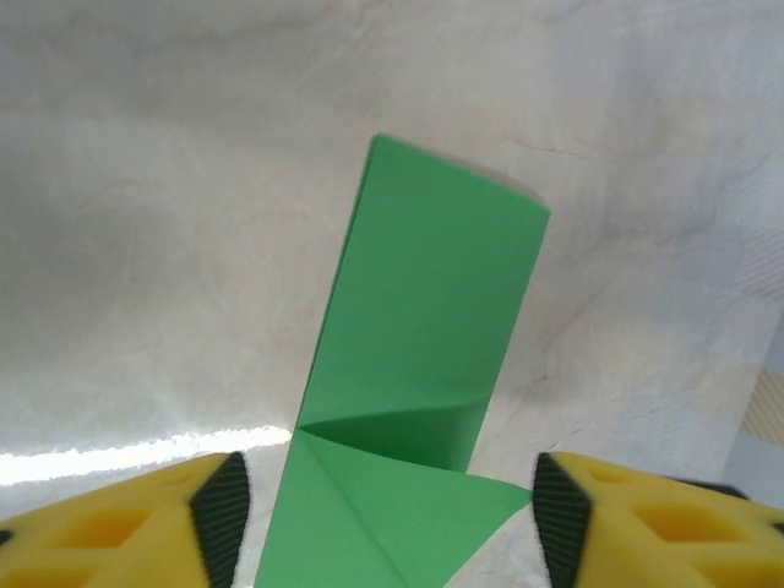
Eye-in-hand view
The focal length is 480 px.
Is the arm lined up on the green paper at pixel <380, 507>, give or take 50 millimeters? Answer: No
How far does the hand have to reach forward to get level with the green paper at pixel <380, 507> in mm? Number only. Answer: 68
